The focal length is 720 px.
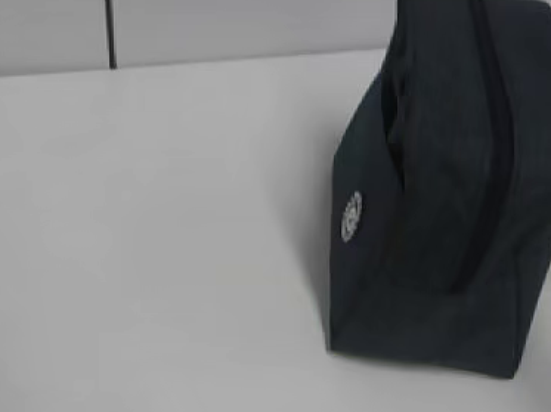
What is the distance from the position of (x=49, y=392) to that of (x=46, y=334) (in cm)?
3.5

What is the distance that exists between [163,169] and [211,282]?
101 millimetres

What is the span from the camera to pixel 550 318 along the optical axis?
1.340ft

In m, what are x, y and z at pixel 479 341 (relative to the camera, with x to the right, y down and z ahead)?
(0.107, 0.072, 0.374)

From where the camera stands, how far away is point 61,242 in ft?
1.415

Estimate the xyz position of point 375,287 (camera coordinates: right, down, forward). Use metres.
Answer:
(0.050, 0.041, 0.357)

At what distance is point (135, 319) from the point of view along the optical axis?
395mm

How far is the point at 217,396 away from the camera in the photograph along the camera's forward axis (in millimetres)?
364

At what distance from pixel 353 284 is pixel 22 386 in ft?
0.565

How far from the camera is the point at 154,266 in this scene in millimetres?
422

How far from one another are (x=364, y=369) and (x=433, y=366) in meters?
0.038

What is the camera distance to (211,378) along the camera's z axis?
1.217 ft

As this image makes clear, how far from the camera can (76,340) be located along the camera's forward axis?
385 millimetres

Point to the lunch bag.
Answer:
[457, 188]

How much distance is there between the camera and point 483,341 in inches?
14.71
